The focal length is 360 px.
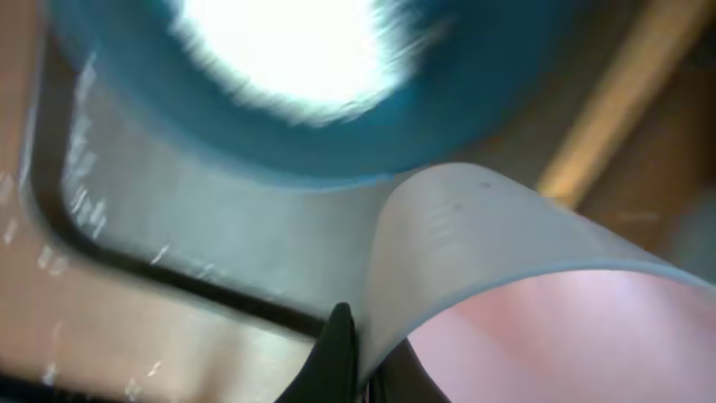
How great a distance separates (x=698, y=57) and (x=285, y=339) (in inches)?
11.79

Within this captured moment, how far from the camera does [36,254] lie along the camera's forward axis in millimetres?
226

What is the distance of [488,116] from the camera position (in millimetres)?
203

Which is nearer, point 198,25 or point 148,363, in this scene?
point 198,25

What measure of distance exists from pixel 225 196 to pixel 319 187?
0.056m

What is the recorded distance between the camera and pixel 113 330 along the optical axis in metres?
0.247

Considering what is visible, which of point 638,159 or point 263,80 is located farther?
point 638,159

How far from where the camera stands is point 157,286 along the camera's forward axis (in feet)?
0.773

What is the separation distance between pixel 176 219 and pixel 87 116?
0.239ft

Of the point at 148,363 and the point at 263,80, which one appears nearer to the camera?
the point at 263,80

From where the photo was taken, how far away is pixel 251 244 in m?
0.227

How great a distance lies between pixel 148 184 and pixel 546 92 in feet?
0.766

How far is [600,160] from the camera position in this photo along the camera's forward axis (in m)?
0.216

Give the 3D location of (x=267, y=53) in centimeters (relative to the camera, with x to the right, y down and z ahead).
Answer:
(-4.4, -7.5, 18.6)

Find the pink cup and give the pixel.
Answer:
(582, 335)

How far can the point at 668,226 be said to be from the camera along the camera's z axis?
0.762 ft

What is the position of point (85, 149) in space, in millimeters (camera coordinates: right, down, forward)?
(-152, -29, 204)

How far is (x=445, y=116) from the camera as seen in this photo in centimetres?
20.2
